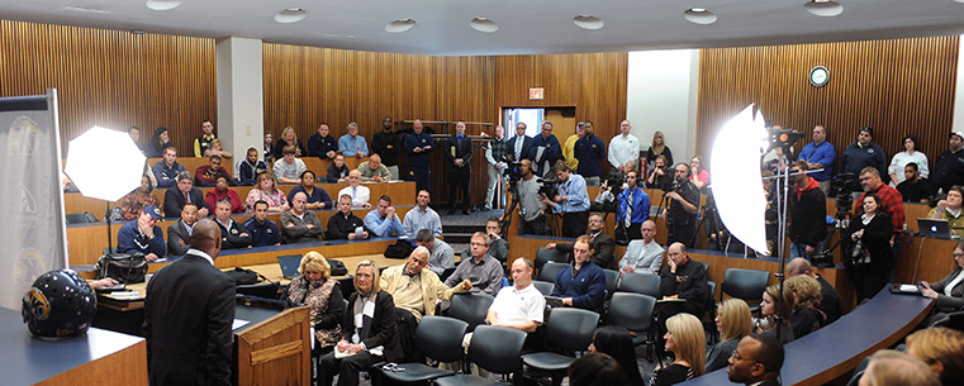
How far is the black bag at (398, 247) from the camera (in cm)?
795.5
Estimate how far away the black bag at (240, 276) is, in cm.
621.9
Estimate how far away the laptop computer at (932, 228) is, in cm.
712.1
